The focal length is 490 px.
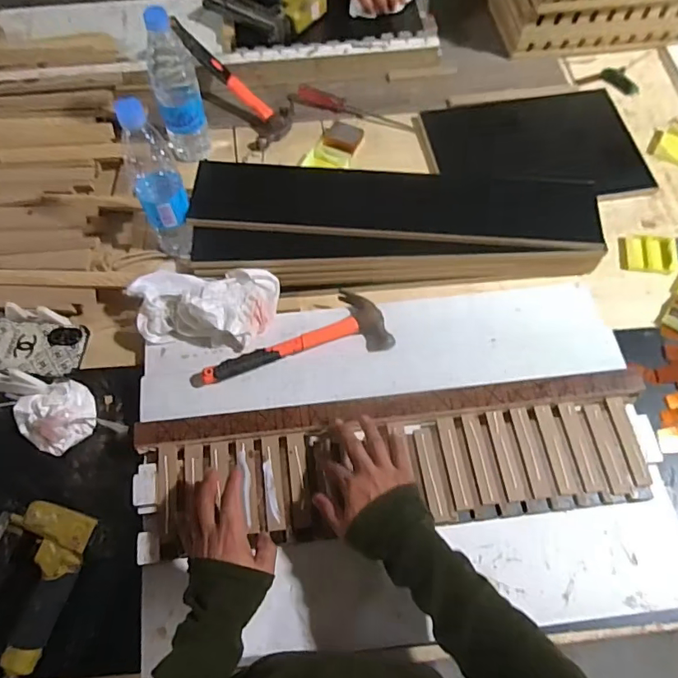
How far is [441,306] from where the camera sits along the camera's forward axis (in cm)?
70.7

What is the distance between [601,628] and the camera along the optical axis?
52.5cm

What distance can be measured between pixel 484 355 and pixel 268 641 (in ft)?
1.430

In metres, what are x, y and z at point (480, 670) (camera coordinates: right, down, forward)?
(0.113, 0.263, 0.364)

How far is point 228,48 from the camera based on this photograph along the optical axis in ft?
3.036

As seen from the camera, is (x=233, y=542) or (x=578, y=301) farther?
(x=578, y=301)

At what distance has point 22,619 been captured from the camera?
48.6 cm

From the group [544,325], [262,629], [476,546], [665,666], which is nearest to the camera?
[262,629]

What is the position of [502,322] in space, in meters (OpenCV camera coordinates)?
(0.222, -0.017, 0.691)

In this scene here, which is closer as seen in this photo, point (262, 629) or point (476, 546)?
point (262, 629)

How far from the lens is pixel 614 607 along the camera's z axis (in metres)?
0.523

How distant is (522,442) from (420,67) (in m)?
0.690

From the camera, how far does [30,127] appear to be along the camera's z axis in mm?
811

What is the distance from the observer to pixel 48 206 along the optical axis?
0.764 meters

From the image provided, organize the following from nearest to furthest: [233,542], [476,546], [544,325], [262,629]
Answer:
[233,542]
[262,629]
[476,546]
[544,325]

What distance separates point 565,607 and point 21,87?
3.530ft

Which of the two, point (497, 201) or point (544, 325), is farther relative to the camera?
point (497, 201)

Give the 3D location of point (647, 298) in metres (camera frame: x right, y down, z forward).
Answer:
(0.447, -0.053, 0.749)

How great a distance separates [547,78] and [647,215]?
0.333m

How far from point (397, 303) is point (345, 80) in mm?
466

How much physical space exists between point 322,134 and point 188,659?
2.595ft

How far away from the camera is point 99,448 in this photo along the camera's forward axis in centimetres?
60.7

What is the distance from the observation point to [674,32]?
0.979 m
